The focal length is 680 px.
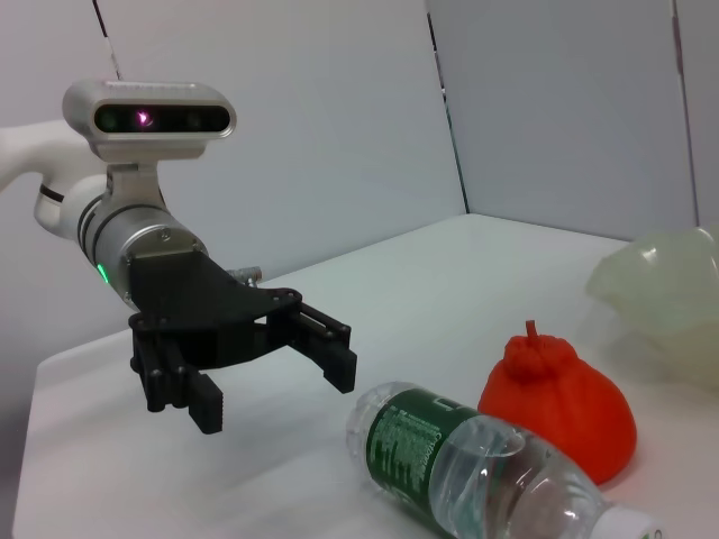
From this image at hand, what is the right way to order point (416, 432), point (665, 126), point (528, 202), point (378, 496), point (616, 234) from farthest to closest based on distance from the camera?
point (528, 202) > point (616, 234) > point (665, 126) > point (378, 496) > point (416, 432)

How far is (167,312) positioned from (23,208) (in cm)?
52.7

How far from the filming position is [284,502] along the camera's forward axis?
1.343 feet

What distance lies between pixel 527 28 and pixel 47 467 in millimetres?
611

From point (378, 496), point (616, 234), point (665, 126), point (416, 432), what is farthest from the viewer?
point (616, 234)

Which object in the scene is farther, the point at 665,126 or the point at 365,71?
the point at 365,71

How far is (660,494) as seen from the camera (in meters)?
0.340

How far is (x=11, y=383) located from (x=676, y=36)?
778 mm

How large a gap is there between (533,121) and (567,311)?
0.916 ft

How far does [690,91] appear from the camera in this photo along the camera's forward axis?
56.4cm

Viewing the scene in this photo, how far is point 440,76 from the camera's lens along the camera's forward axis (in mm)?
917

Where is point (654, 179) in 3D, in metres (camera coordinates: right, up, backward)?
(0.265, 0.085, -0.632)

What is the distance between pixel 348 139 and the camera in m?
0.897

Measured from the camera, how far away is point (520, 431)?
1.067ft

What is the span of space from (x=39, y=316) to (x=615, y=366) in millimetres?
643

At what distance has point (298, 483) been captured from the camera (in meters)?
0.425

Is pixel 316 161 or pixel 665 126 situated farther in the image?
pixel 316 161

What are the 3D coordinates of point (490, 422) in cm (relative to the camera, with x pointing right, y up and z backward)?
(6.0, -7.4, -33.2)

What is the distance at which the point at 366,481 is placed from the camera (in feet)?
1.345

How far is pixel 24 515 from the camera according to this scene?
467 mm

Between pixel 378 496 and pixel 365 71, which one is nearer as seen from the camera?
pixel 378 496

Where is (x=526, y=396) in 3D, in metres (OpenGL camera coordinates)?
(0.086, -0.068, -0.370)

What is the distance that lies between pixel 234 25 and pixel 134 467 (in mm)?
538
